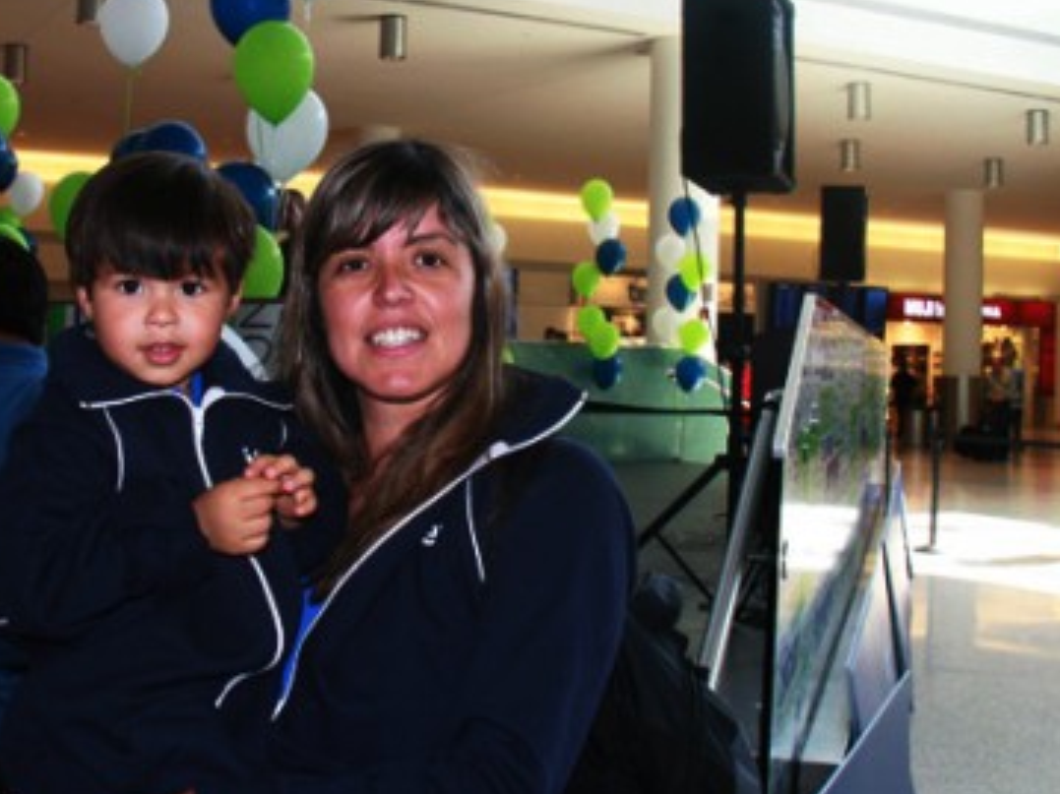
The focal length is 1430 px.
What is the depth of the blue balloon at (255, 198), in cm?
427.7
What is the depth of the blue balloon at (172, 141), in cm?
375.6
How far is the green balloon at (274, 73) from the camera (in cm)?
458.6
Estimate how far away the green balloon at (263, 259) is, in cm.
377.5
